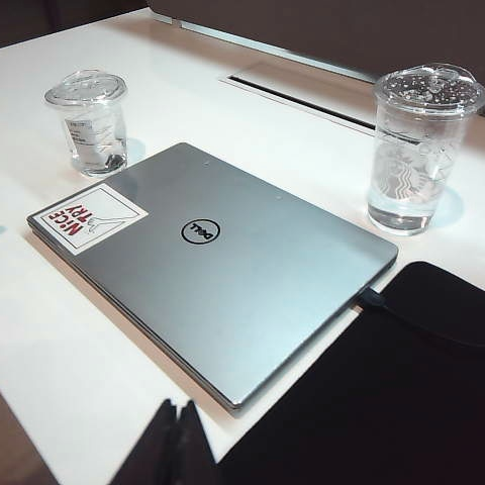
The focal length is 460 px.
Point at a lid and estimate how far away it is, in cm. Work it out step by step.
Location: (89, 86)
Opposite edges: (54, 87), (125, 87)
Size in pixels = 125 - 54 = 71 px
True size: about 8.6 cm
Distance = focal length * true size / size in pixels = 460 * 8.6 / 71 = 55.7 cm
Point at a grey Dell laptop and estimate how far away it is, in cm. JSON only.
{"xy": [223, 265], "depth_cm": 43.5}
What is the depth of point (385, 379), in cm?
35.0
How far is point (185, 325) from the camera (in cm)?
38.4
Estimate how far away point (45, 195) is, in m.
0.57
